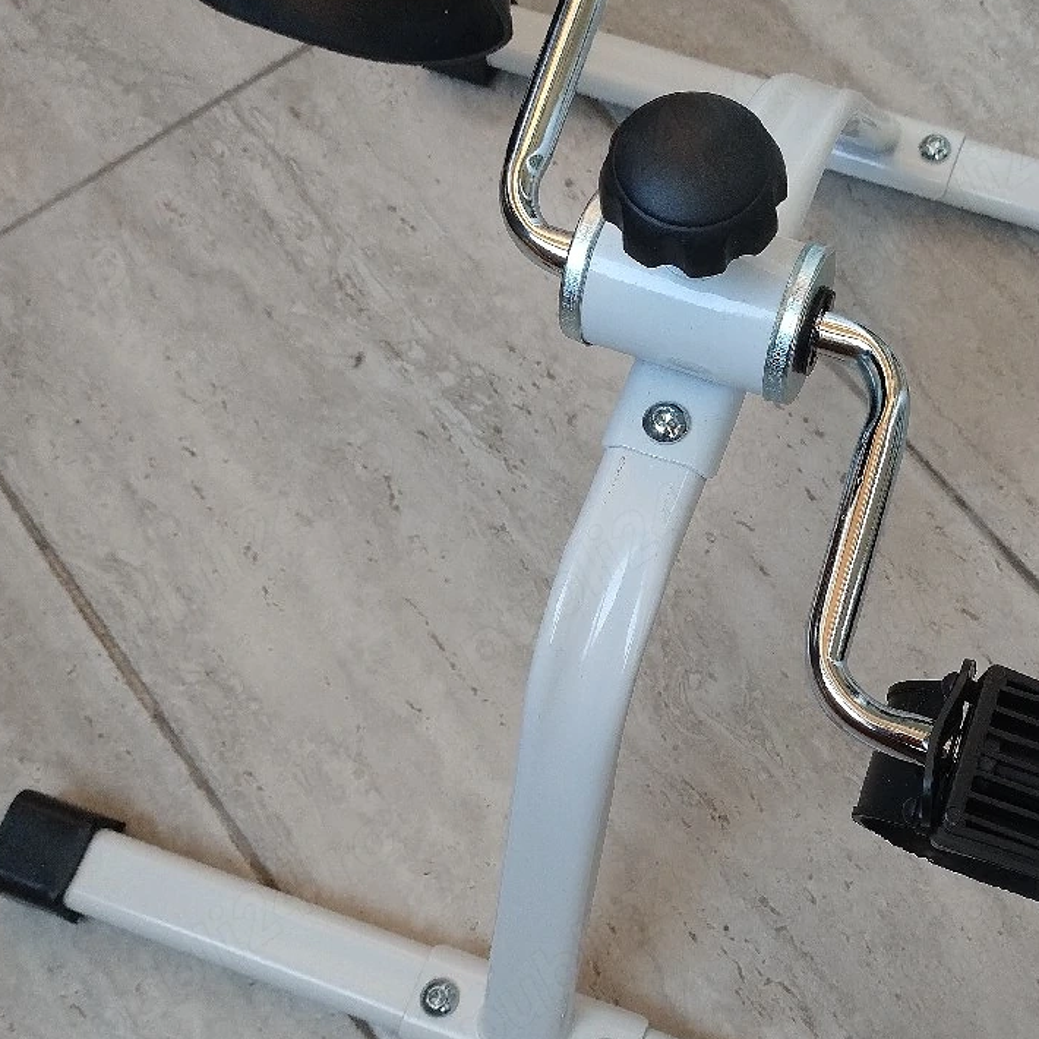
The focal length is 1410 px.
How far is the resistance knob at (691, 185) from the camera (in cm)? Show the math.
Edges: (598, 185), (786, 185)
Physical size ≈ 4.4 cm
Apparent size = 786 - 598 = 188 px
Distance from the camera = focal length · physical size / apparent size = 1410 · 4.4 / 188 = 33.0 cm
